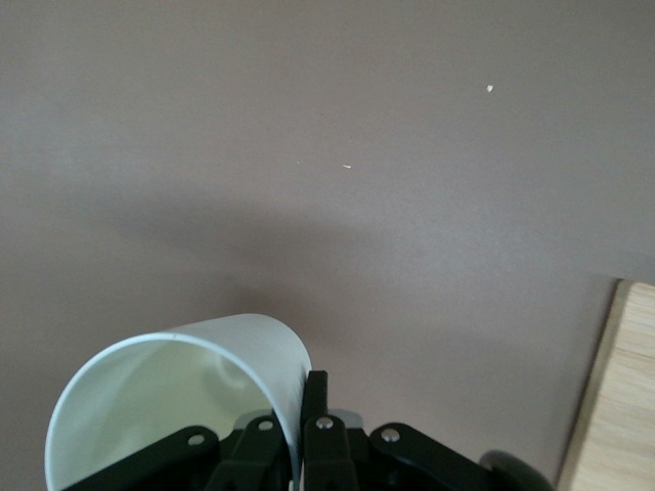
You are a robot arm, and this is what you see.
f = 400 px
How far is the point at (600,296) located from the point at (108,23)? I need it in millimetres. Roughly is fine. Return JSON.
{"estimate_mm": 448}
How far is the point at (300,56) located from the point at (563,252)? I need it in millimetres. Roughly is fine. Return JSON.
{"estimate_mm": 256}
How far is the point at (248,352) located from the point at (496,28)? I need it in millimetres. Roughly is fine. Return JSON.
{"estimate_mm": 308}
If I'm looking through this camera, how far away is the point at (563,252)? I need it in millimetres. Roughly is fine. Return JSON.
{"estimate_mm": 305}
